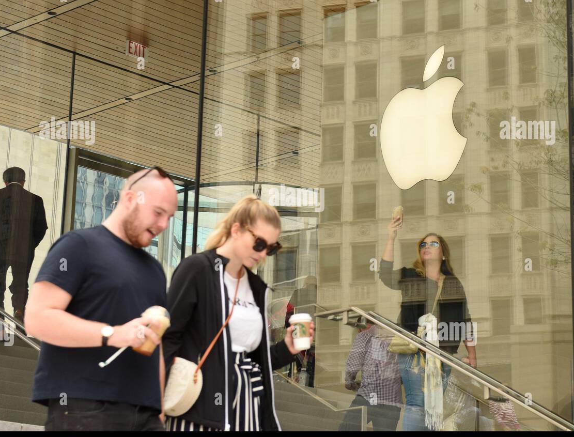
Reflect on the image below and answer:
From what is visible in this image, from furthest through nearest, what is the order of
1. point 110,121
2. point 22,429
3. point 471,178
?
point 110,121 → point 471,178 → point 22,429

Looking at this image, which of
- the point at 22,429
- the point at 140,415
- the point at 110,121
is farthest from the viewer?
the point at 110,121

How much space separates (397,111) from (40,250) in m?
3.35

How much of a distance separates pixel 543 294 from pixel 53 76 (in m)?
4.86

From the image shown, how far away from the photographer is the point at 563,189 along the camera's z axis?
6.27m

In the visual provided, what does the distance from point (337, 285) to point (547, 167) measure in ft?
5.84

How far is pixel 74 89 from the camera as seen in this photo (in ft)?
27.0

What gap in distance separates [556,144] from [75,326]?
4.42 meters

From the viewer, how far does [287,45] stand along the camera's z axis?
7.46m

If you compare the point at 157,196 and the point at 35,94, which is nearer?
the point at 157,196

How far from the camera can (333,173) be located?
23.3ft

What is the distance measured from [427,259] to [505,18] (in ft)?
6.42

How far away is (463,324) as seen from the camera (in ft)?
20.8

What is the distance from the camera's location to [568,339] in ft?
20.0

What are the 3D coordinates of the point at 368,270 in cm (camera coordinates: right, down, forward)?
(62, 40, 684)

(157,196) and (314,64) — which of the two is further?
(314,64)

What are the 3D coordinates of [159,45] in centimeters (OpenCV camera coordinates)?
(-122, -165, 857)

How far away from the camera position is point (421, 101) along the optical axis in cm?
715

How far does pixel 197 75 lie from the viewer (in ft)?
25.2

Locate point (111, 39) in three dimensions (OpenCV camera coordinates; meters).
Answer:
(-1.66, -1.69, 8.47)

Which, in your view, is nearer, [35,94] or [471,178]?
[471,178]

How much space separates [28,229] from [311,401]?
3138 millimetres

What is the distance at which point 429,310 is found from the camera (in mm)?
6428
